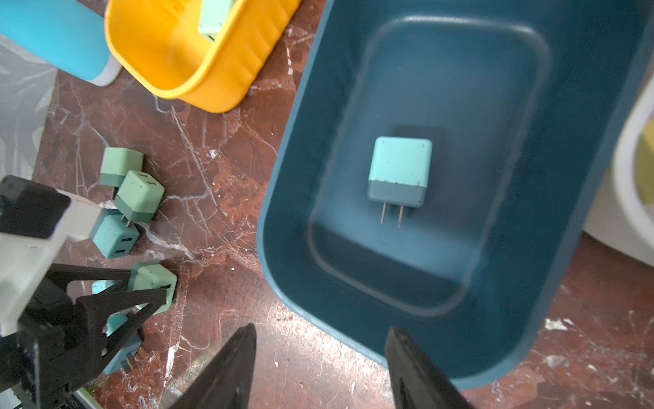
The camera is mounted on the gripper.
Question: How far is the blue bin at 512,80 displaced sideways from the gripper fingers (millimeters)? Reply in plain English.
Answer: Compared with the fingertips, the blue bin at 512,80 sits off to the side by 140 mm to the right.

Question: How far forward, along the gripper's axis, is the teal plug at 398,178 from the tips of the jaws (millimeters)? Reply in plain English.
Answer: In the gripper's forward direction, the gap from the tips to the teal plug at 398,178 measures 96 mm.

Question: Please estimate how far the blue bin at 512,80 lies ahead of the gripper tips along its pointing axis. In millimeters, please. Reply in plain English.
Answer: The approach-axis offset between the TCP and the blue bin at 512,80 is 127 mm.

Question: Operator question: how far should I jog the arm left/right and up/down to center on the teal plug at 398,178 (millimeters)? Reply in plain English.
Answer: Aiming the tool tip at the teal plug at 398,178 without moving forward requires 56 mm to the right and 30 mm up.

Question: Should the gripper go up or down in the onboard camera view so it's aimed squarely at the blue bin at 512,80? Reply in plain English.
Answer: To point right at the blue bin at 512,80, the image-frame shift for the gripper is up.

